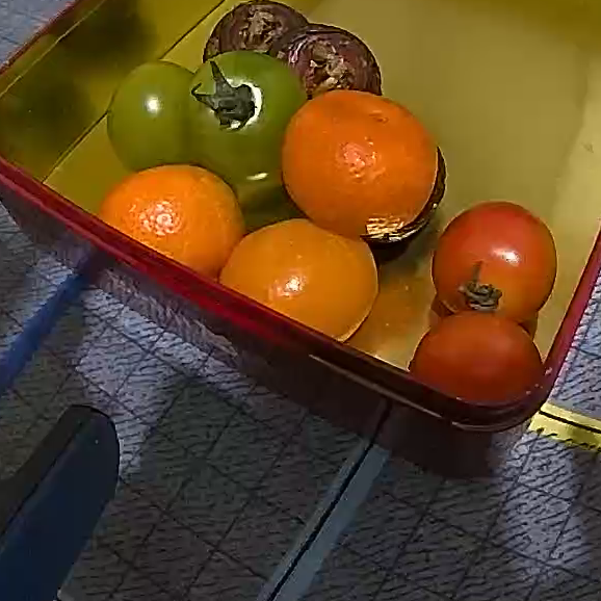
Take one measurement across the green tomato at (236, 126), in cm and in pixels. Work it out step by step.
Actual size ≈ 3.5 cm
Endpoints: (221, 176), (260, 53)
Apparent size = √((260 - 221)² + (176 - 53)²) = 129 px
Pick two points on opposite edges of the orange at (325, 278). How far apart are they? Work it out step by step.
Actual size ≈ 3.5 cm
Endpoints: (242, 241), (372, 300)
Apparent size = √((372 - 242)² + (300 - 241)²) = 143 px
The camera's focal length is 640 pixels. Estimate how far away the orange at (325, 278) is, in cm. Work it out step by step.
Distance = focal length · actual size / apparent size = 640 · 3.5 / 143 = 15.7 cm
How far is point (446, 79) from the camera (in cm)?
22.7
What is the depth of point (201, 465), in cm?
15.1
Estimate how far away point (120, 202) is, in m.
0.154
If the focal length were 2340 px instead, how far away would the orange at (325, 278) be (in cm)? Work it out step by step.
Distance = focal length · actual size / apparent size = 2340 · 3.5 / 143 = 57.3 cm
